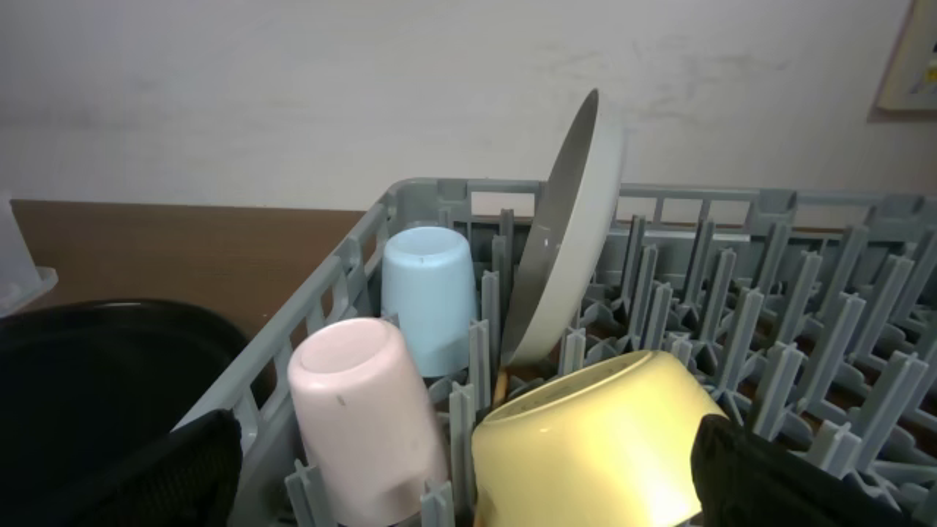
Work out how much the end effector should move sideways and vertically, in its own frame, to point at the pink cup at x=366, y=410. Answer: Move 4.4 cm to the left and 7.8 cm down.
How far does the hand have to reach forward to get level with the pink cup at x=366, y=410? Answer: 9.4 cm or so.
